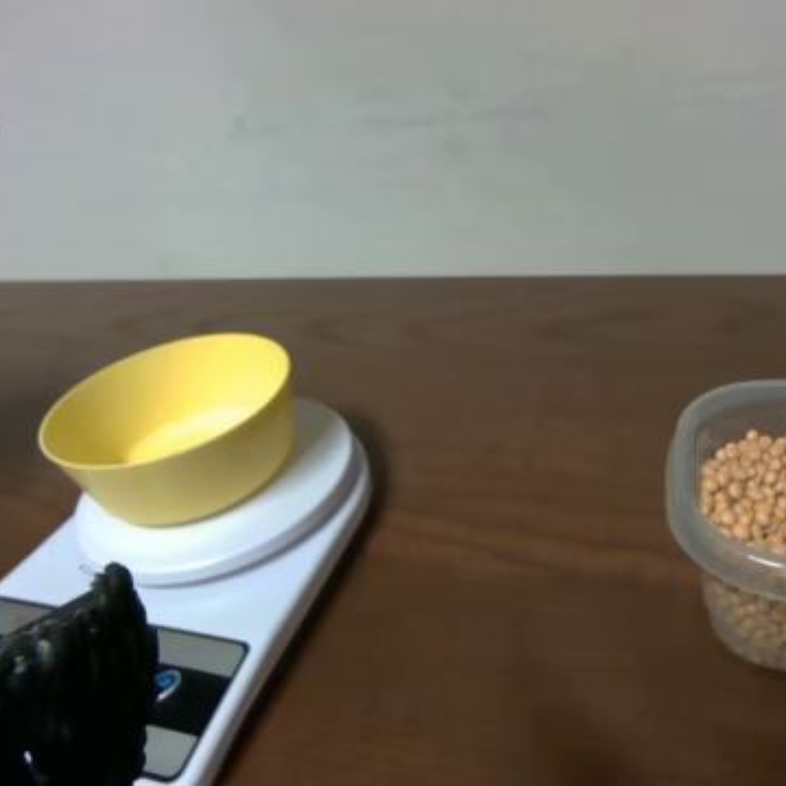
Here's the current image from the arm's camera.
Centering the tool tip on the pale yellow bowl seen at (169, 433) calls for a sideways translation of 17.5 cm left.
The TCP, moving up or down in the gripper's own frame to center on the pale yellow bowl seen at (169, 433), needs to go 10.9 cm down.
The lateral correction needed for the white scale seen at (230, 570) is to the left.
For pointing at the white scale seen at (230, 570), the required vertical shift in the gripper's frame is down.
